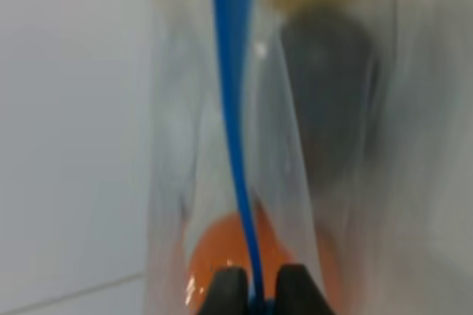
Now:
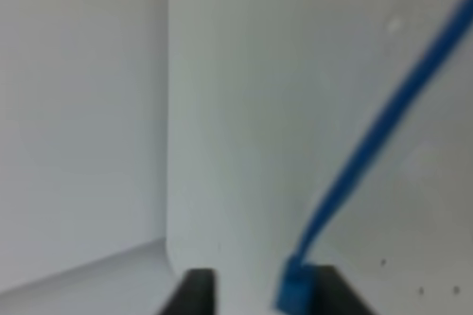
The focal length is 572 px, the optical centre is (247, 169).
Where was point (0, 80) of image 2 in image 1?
out of view
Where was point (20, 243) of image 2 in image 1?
out of view
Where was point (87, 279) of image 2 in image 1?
out of view
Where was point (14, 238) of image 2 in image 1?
out of view
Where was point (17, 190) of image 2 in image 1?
out of view
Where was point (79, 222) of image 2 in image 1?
out of view
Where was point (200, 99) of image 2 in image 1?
out of view
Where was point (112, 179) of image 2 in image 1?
out of view
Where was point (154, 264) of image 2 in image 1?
out of view
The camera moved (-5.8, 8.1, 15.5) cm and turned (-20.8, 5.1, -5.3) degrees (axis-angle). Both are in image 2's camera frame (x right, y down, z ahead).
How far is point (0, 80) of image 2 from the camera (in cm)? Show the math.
In image 1: out of view, so can't triangulate
Depth by eye ≈ 43.8 cm
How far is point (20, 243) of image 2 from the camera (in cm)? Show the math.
In image 1: out of view, so can't triangulate
Depth by eye ≈ 55.2 cm
